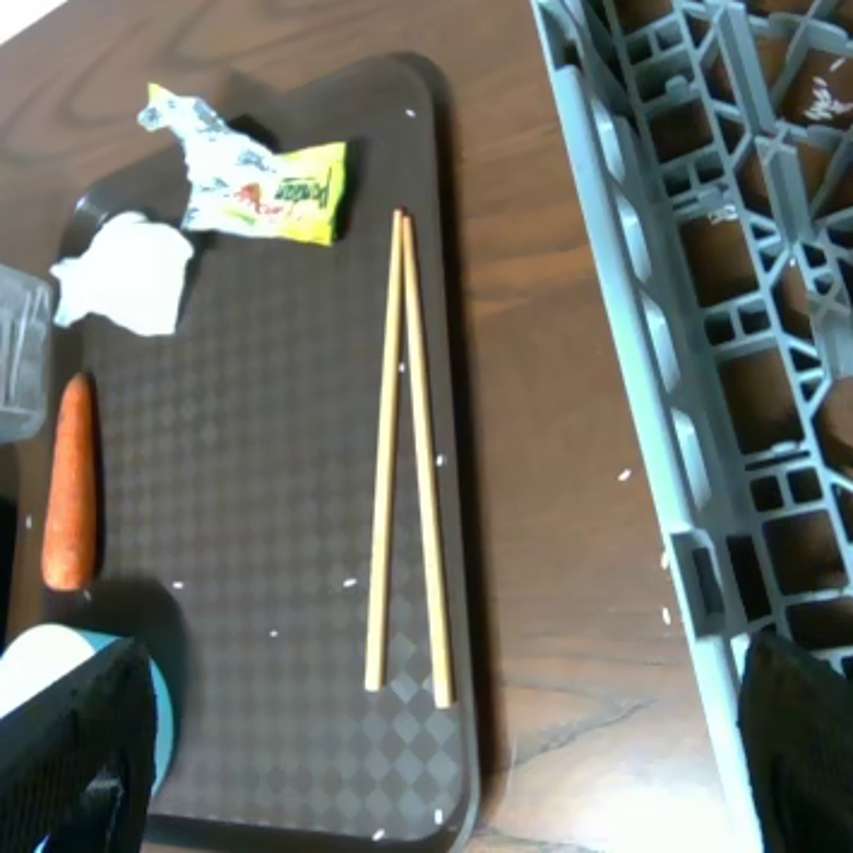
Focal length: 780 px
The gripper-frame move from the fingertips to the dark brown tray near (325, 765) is 6.4 centimeters left, 24.1 centimeters down and 20.2 centimeters forward.
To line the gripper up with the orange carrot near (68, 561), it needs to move 23.2 centimeters left.
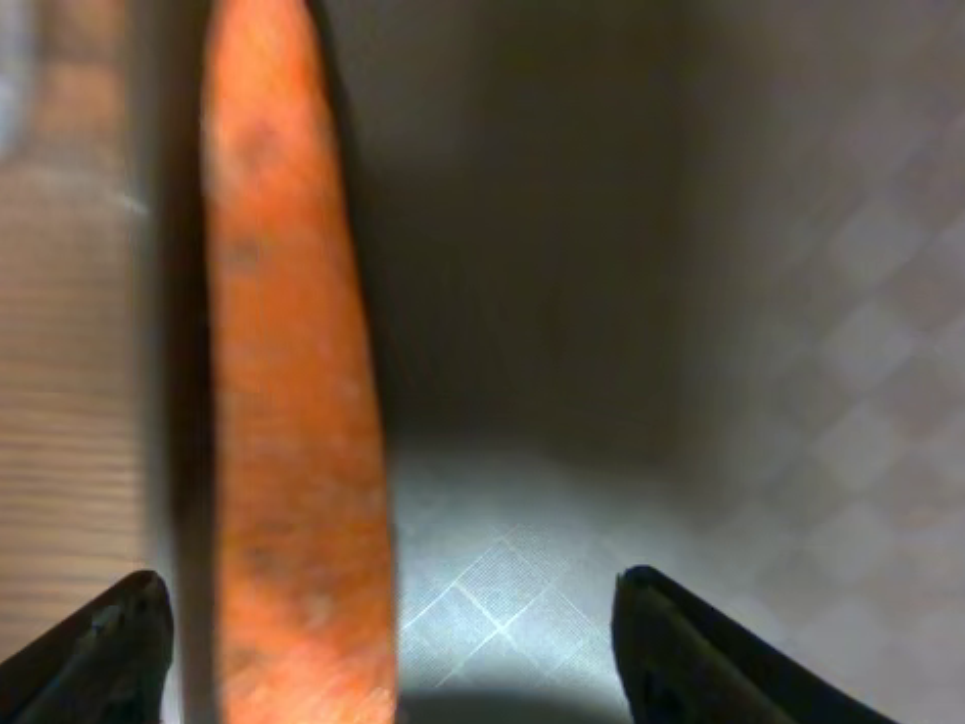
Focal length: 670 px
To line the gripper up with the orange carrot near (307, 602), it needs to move 1.2 centimeters left.
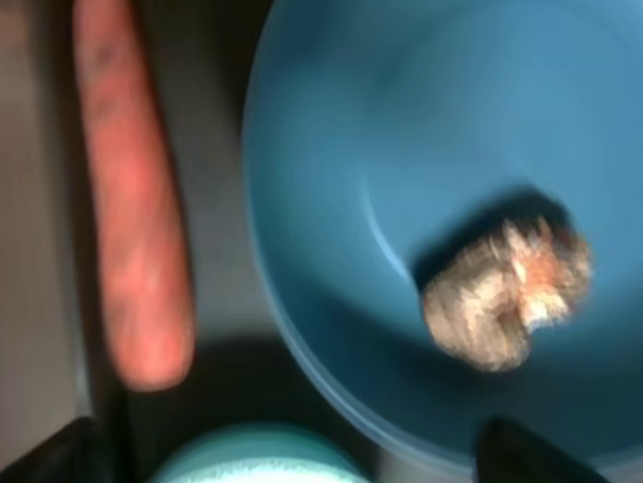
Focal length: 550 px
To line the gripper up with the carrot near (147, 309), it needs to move 4.5 centimeters left.
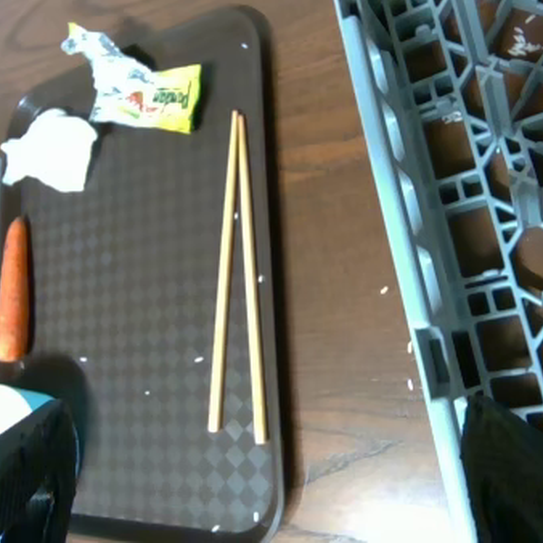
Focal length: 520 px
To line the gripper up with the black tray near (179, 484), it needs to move 7.0 centimeters left.
